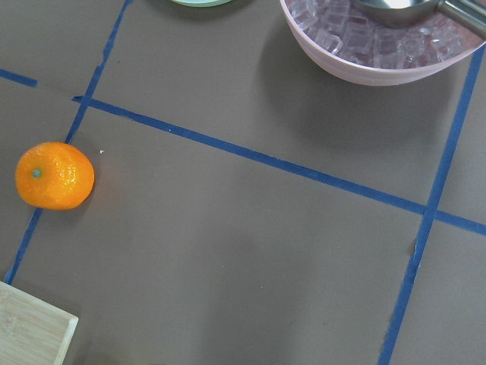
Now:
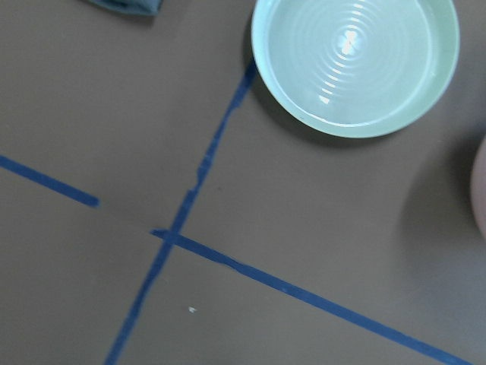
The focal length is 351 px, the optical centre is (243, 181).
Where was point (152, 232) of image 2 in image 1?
[73, 98]
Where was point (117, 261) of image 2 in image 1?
[49, 122]
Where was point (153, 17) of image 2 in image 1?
out of view
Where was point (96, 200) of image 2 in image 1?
[36, 82]
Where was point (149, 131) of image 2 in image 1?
[70, 30]
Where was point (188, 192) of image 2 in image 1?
[97, 67]
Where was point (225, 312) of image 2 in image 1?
[125, 150]
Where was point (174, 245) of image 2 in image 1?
[88, 107]
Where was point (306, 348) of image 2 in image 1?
[189, 173]
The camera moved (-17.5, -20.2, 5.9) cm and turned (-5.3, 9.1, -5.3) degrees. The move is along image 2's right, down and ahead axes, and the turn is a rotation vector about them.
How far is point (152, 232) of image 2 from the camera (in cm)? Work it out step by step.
Same point in image 1: (73, 98)
Lens distortion: small
Corrected for the turn = (73, 98) rotated by (5.3, -9.1, 5.3) degrees = (3, 32)
Shift in y = 32 - 232 = -200 px
Pixels from centre = 32 - 181 = -149 px
Depth = (focal length * move down - pixels from centre * move ahead) / shift = (351 * (-20.2) - (-149) * 5.9) / (-200) = (-7090.2 - (-879.1)) / (-200) = -6211.1 / (-200) = 31.1 cm
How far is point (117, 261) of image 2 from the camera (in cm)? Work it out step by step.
Same point in image 1: (49, 122)
Lens distortion: small
Corrected for the turn = (49, 122) rotated by (5.3, -9.1, 5.3) degrees = (-28, 56)
Shift in y = 56 - 261 = -205 px
Pixels from centre = 56 - 181 = -125 px
Depth = (focal length * move down - pixels from centre * move ahead) / shift = (351 * (-20.2) - (-125) * 5.9) / (-205) = (-7090.2 - (-737.5)) / (-205) = -6352.7 / (-205) = 31.0 cm
